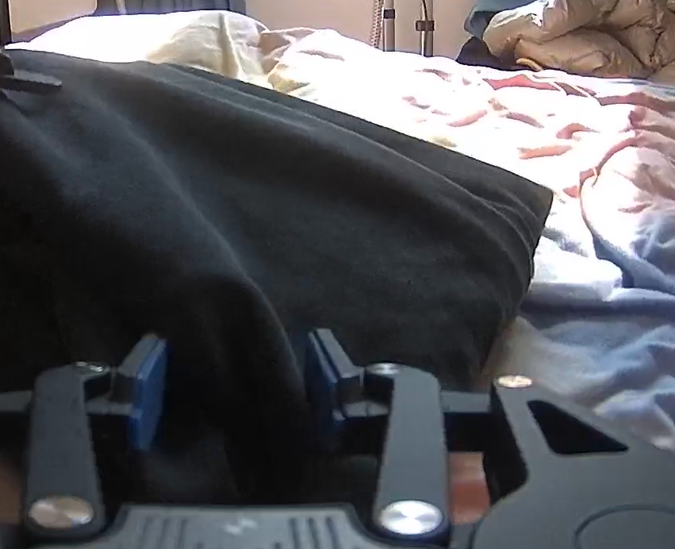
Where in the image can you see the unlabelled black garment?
(217,200)

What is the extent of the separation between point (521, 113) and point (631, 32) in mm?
863

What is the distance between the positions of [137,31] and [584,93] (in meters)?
0.512

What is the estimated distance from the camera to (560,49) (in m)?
1.144

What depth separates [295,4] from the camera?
71.61 inches

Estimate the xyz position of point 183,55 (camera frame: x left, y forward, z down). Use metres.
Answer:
(0.151, 0.552, -0.219)

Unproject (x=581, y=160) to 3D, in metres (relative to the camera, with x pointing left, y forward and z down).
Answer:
(-0.193, 0.430, -0.082)

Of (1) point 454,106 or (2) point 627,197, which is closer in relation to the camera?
(2) point 627,197

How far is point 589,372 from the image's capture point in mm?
246

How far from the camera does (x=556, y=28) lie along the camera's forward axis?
44.48 inches

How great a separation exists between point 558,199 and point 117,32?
54.6 centimetres

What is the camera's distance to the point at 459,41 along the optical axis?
161.3cm

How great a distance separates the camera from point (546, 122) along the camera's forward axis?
0.495 m

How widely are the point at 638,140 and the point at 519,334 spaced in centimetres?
30.6

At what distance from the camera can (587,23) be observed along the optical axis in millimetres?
1133

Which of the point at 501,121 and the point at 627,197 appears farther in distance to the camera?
the point at 501,121

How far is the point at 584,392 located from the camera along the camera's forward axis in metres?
0.234
